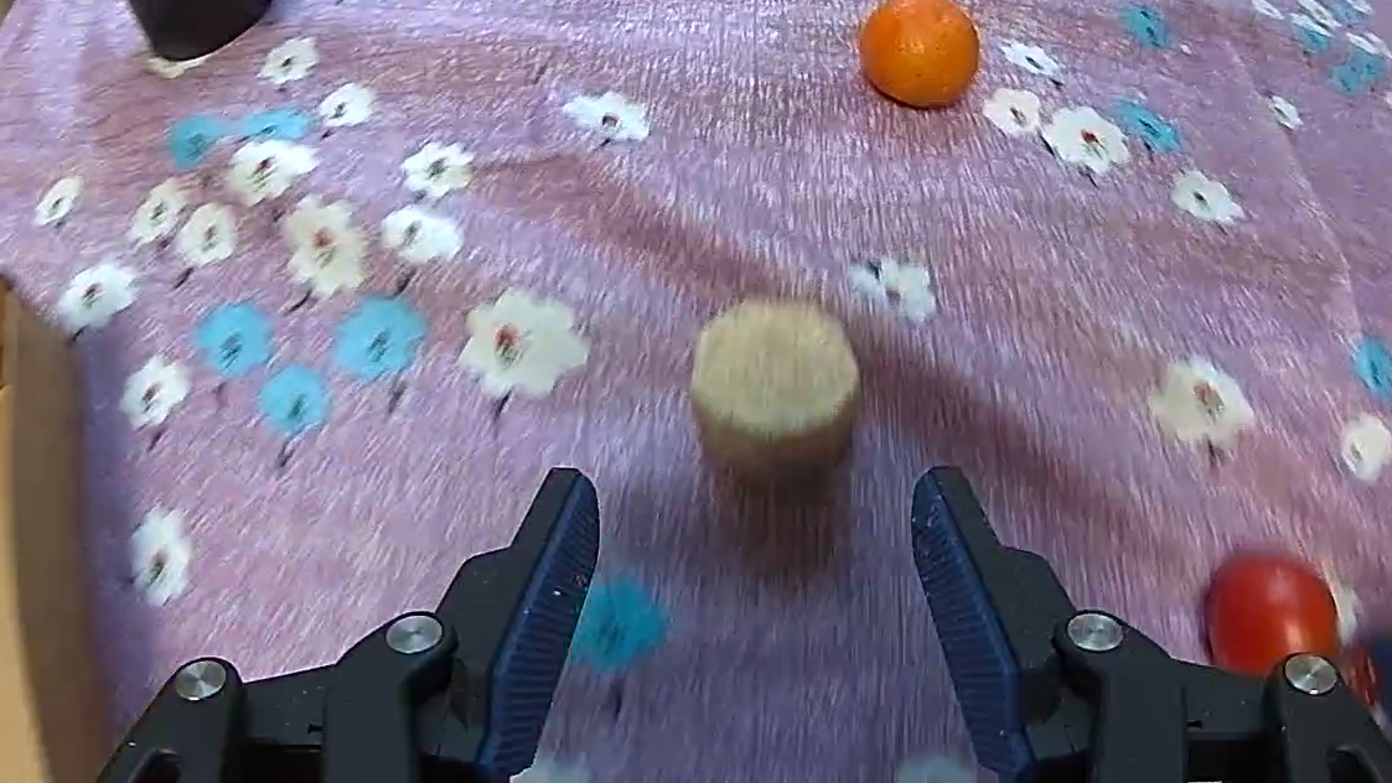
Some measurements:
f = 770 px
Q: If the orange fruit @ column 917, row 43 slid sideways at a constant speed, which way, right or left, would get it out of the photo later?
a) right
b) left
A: b)
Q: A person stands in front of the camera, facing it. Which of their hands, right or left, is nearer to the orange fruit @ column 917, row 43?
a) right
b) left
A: b)
